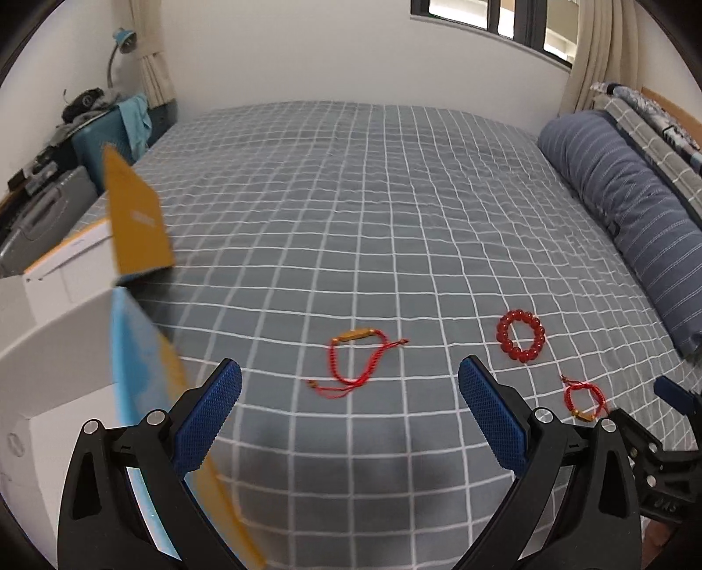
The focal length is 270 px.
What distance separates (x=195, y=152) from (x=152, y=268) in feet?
2.094

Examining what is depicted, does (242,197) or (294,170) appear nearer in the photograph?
(242,197)

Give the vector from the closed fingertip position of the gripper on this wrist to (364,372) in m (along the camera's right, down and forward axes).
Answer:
(0.014, 0.044, 0.113)

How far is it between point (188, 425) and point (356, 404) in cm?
17.9

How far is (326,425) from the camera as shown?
20.8 cm

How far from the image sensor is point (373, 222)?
41.6 cm

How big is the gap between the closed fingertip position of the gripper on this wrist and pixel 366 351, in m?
0.134

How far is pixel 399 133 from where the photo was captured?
689mm

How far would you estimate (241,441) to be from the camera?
0.627 ft

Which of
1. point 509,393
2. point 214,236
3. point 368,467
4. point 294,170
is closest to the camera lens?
point 509,393

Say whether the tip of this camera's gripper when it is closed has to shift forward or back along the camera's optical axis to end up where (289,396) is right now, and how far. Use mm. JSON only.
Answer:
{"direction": "forward", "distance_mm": 94}

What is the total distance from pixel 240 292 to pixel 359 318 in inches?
5.72

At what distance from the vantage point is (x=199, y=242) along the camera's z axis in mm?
378

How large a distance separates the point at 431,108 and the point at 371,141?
37.0cm

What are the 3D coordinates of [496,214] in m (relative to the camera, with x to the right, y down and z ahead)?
(0.292, -0.147, 0.463)

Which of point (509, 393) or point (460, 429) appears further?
point (460, 429)

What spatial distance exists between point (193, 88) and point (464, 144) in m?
1.061

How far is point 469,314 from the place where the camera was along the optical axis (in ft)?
0.966

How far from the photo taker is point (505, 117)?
775 mm

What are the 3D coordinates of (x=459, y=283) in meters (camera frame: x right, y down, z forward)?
(0.142, -0.006, 0.328)

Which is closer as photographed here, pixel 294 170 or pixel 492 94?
pixel 294 170

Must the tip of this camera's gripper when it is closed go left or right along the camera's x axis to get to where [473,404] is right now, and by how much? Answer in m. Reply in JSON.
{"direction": "right", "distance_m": 0.050}

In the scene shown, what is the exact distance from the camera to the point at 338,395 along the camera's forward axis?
22.7 centimetres

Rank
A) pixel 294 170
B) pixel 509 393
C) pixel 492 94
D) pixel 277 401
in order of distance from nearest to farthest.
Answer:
1. pixel 509 393
2. pixel 277 401
3. pixel 294 170
4. pixel 492 94

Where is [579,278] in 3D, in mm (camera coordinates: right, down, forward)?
(404, -17, 345)

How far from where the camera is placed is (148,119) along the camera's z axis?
64.9 centimetres

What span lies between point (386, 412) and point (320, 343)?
95 mm
